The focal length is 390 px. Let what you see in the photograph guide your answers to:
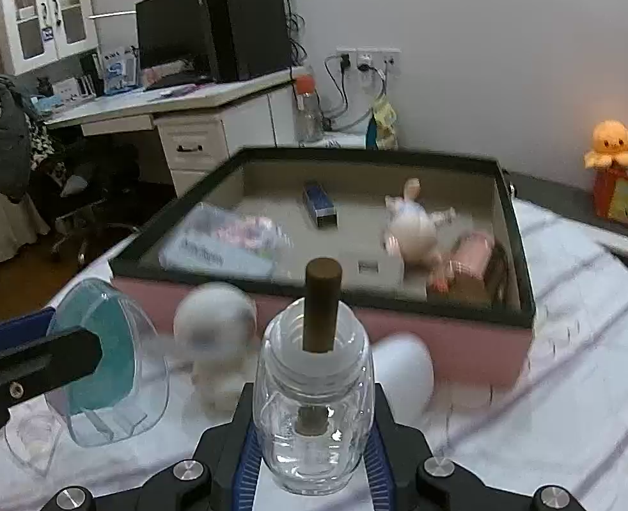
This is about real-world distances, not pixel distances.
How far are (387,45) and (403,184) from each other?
1.111 meters

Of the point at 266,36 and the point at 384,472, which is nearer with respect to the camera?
the point at 384,472

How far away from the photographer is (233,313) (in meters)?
0.203

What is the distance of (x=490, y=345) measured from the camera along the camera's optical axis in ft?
0.626

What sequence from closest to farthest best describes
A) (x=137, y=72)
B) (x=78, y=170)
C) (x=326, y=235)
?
(x=326, y=235) → (x=78, y=170) → (x=137, y=72)

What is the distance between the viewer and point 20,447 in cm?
18.4

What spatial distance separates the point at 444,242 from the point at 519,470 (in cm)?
21.2

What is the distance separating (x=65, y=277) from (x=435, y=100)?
1840 millimetres

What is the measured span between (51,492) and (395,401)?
0.669 ft

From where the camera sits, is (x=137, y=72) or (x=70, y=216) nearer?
(x=70, y=216)

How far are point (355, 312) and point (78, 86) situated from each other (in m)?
2.615

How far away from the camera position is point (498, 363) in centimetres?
19.5

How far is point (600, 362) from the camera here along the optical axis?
205 millimetres

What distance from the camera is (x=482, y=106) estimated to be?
1201 mm

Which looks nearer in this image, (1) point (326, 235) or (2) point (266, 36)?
(1) point (326, 235)

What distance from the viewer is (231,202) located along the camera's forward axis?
42.1cm

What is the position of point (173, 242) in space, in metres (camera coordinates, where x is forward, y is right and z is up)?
(0.279, -0.103, 0.011)

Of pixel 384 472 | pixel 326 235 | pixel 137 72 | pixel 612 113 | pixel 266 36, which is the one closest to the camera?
pixel 384 472

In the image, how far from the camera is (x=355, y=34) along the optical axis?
50.67 inches

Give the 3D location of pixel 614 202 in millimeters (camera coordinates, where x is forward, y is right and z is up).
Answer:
(916, 887, 184)

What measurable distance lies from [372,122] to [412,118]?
8.44 inches

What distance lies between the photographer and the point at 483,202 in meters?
0.368

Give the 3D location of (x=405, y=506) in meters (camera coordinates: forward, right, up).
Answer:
(0.065, 0.019, -0.049)
